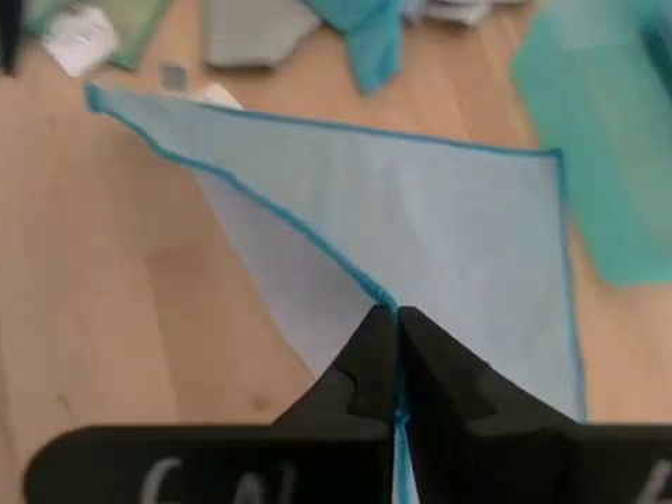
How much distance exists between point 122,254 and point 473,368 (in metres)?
0.306

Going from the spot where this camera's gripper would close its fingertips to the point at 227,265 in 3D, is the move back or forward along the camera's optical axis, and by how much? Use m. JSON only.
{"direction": "forward", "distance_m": 0.226}

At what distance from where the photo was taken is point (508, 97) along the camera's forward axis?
41.9 cm

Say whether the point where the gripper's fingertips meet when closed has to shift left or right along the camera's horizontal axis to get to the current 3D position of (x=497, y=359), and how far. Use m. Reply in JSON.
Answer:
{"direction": "right", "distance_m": 0.110}

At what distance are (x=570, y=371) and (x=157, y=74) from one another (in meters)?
0.406

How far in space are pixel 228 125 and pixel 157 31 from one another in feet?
0.336

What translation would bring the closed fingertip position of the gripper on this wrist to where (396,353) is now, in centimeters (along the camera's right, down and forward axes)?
(-0.5, -0.1, -2.8)

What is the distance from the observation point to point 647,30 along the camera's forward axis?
45.5cm

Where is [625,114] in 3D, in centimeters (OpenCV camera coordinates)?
(28.9, -13.8, 43.7)

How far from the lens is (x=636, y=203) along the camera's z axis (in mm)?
409

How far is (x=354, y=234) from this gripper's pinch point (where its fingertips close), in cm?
25.0

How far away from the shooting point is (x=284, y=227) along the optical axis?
0.349 meters

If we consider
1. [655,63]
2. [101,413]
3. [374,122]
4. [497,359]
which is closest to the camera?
[101,413]

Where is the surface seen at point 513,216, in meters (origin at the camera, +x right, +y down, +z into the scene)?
(0.152, -0.031, 0.384)

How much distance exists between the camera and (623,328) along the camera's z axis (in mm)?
371

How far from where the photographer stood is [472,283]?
36.1cm

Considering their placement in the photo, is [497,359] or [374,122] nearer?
[497,359]

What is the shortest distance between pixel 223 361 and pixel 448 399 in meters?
0.272

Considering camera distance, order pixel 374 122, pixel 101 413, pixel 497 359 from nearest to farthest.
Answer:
1. pixel 101 413
2. pixel 497 359
3. pixel 374 122

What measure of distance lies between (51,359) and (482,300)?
0.308m

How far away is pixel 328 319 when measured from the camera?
334 millimetres

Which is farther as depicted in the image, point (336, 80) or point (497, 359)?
point (336, 80)

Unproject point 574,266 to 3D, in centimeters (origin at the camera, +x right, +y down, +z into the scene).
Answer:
(20.5, 1.3, 38.0)

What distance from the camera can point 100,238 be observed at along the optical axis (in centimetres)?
32.6

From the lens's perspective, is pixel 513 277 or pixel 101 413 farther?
pixel 513 277

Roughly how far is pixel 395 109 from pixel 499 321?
199 mm

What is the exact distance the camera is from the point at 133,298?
1.043ft
